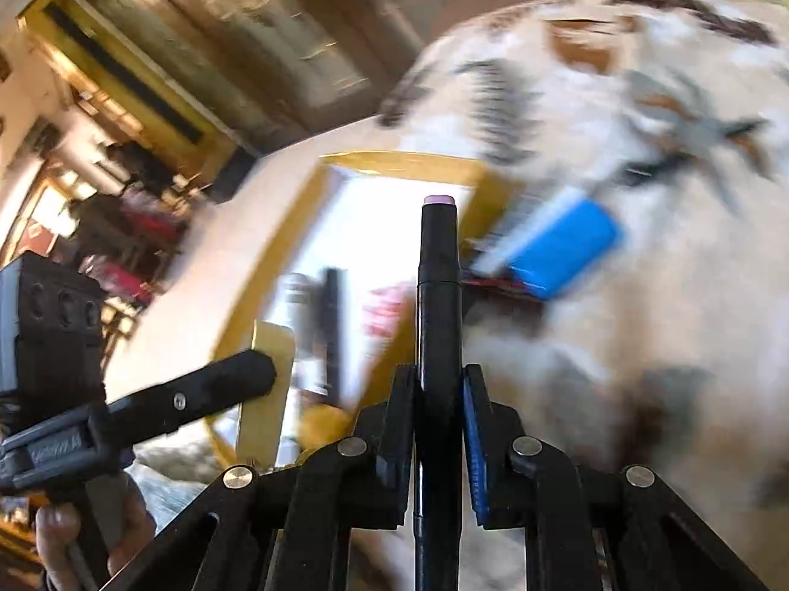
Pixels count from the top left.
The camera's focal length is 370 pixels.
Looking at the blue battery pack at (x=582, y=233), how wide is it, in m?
~0.035 m.
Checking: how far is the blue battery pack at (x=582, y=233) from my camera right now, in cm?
~21.4 cm.
